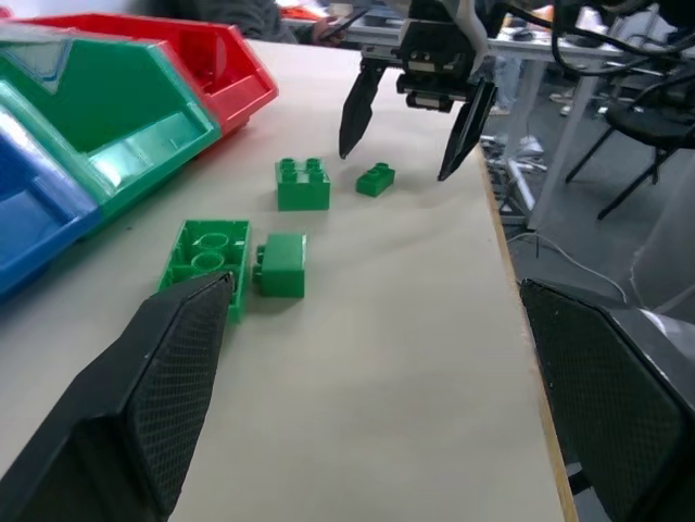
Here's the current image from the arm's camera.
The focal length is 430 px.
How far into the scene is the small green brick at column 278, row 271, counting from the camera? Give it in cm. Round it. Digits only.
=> 19
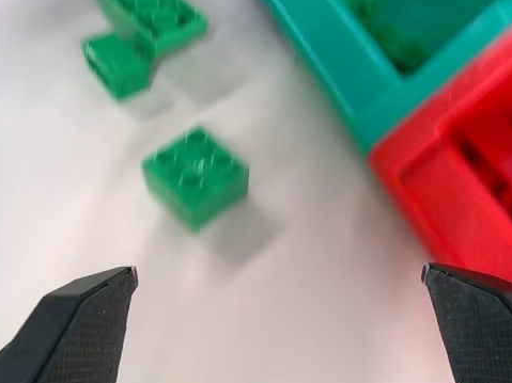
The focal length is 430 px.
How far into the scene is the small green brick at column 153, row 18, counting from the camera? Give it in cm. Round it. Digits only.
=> 20
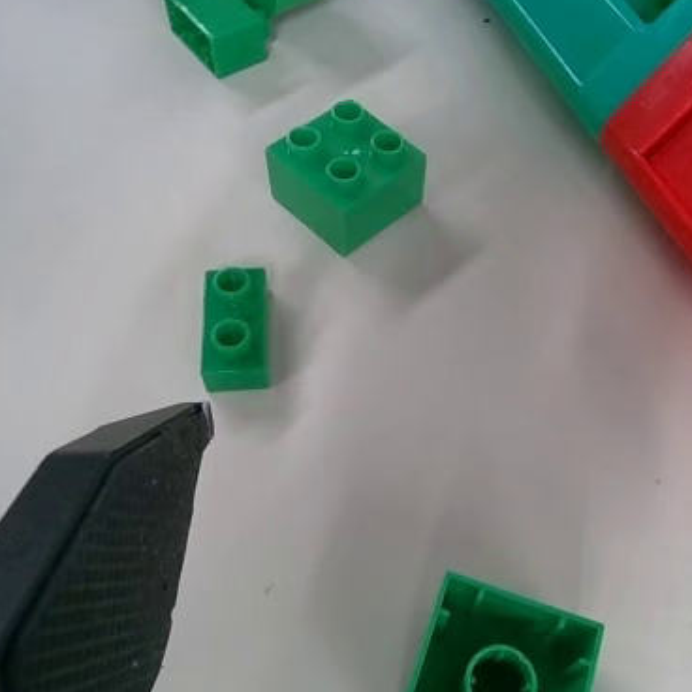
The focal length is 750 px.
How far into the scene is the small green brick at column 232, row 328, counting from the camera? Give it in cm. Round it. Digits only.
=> 18
